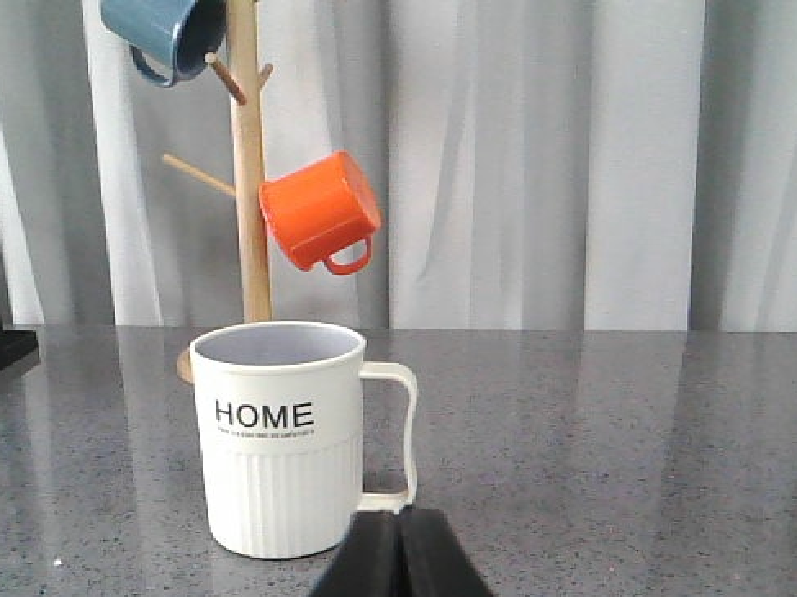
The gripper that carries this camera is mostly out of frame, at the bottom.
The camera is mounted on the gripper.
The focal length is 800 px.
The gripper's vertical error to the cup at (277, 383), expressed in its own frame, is 5.5 centimetres down.
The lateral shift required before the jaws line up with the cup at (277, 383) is 5.5 centimetres left.
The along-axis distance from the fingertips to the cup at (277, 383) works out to 22.5 centimetres.
